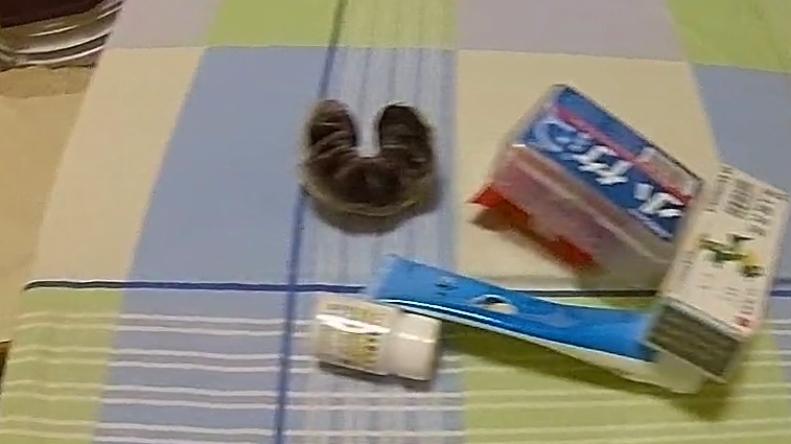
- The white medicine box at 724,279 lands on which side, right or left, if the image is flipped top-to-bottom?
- Right.
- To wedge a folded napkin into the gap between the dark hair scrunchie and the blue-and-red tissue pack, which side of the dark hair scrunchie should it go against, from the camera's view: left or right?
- Right.
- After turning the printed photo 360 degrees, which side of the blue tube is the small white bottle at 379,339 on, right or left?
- Left.
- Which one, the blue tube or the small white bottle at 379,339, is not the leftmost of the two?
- The blue tube.
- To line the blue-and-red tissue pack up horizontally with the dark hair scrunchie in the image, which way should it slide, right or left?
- Left.
